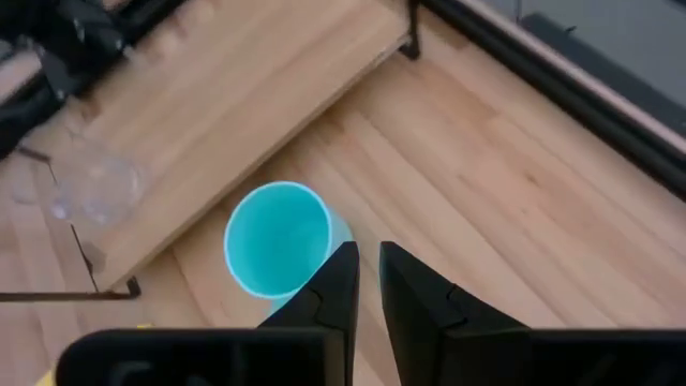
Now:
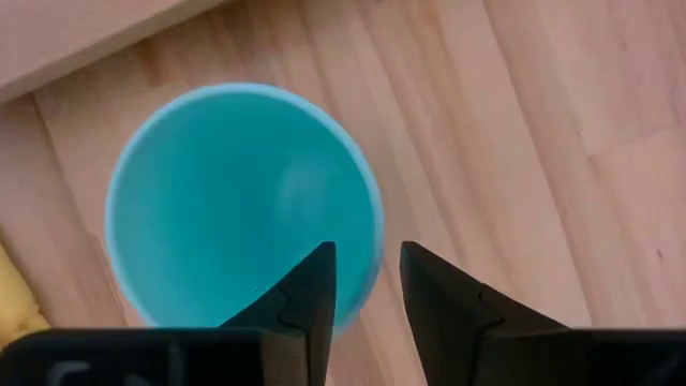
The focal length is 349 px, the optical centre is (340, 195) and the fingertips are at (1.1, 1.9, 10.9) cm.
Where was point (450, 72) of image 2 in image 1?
[376, 167]
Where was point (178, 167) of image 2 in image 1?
[253, 232]
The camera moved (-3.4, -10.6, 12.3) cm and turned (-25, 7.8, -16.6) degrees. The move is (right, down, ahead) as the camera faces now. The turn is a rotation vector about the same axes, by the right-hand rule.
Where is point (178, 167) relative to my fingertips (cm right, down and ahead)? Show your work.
Match in image 1: (253, 232)
Lens distortion: small
Without the rotation = (253, 232) rotated by (25, -7.8, 16.6) degrees = (208, 37)
Parallax in y = 37 - 167 = -130 px
Pixels from centre = 37 - 195 = -158 px
Depth = (focal length * move down - pixels from centre * move ahead) / parallax = (349 * (-10.6) - (-158) * 12.3) / (-130) = (-3699.4 - (-1943.4)) / (-130) = -1756 / (-130) = 13.5 cm
Right of the camera = (x - centre x) * depth / focal length = (178 - 340) * 13.5 / 349 = -6.3 cm
Down from the camera = (y - centre y) * depth / focal length = (167 - 195) * 13.5 / 349 = -1.1 cm
Offset = (right, down, depth) - fingertips = (-6.3, -1.1, 13.5) - (1.1, 1.9, 10.9) = (-7.4, -3.0, 2.6) cm
If I closed now, would that point be between the fingertips? no
